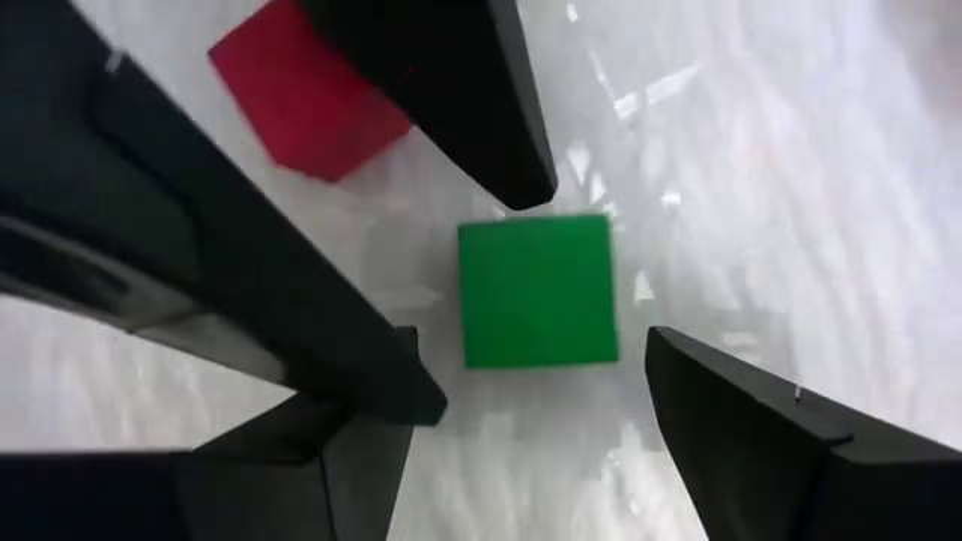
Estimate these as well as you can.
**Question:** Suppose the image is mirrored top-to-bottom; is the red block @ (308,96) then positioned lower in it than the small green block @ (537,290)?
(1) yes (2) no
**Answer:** 1

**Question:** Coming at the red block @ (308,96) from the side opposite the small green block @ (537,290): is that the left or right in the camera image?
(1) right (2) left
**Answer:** 2

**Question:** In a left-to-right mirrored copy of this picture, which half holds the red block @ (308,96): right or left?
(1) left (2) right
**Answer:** 2

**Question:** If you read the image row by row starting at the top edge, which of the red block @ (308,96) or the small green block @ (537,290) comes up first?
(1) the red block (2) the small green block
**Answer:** 1

